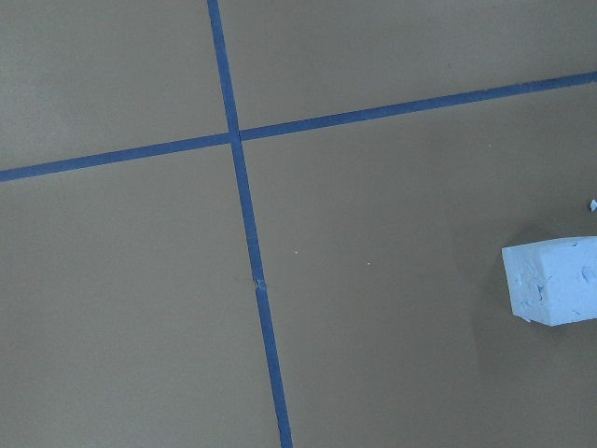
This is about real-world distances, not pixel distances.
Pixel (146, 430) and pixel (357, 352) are 0.196 meters apart.
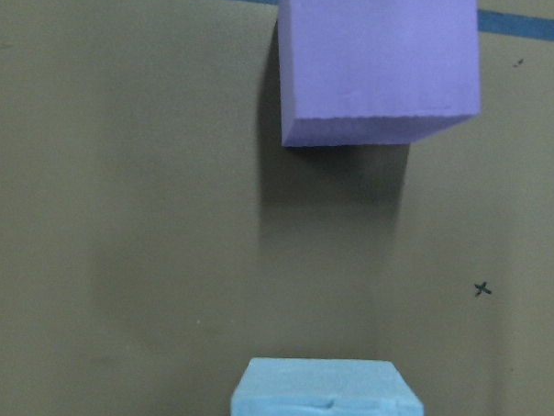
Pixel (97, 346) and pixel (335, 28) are 0.161 meters apart.
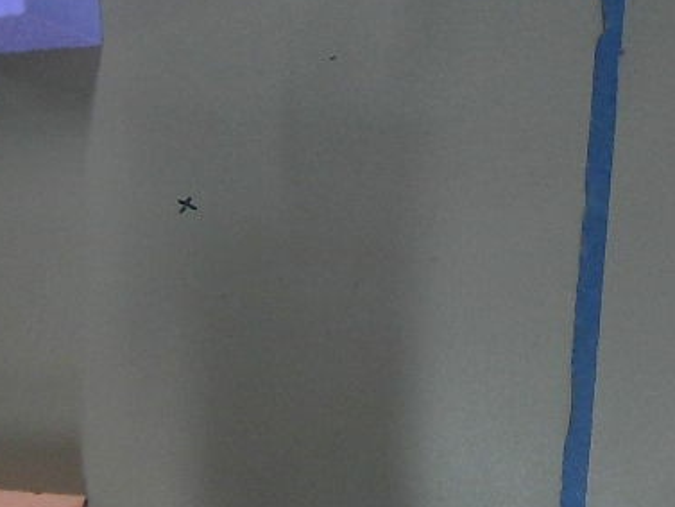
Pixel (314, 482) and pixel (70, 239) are 0.142 meters apart.
